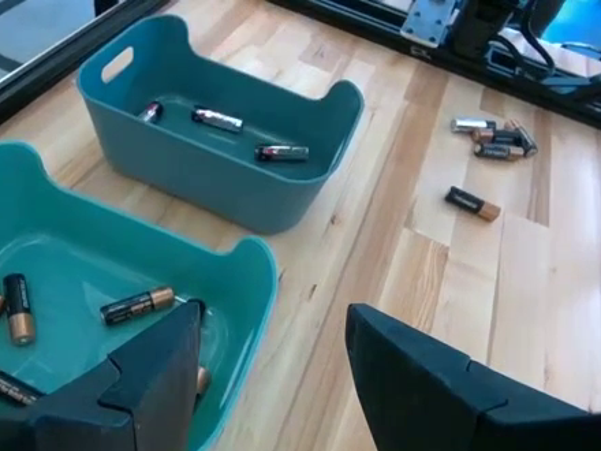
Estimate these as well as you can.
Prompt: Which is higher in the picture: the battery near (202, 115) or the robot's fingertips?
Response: the battery near (202, 115)

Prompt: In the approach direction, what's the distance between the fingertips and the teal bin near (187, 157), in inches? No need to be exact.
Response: 9 in

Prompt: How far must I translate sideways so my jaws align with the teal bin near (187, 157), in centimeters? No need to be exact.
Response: left by 5 cm

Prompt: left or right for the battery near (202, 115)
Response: left

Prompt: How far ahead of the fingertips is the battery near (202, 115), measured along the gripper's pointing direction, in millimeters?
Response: 345 mm

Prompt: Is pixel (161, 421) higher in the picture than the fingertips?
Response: no

